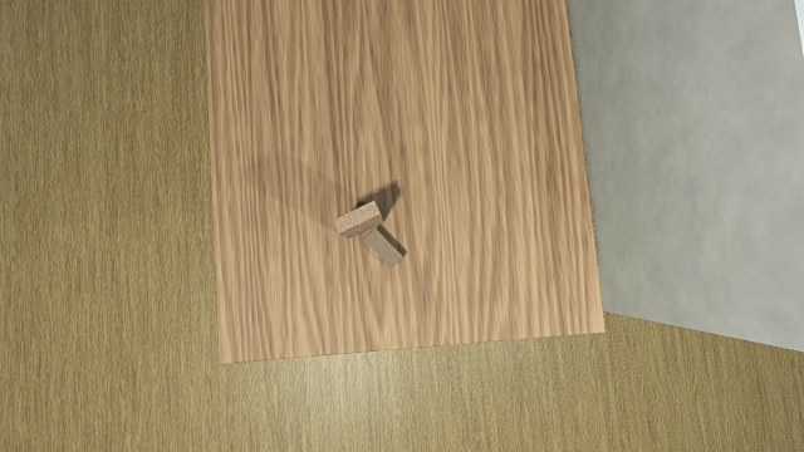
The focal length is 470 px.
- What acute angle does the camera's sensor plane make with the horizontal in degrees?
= 5
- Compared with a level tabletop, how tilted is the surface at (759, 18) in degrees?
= 90
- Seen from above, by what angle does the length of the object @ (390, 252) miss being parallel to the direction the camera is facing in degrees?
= 45
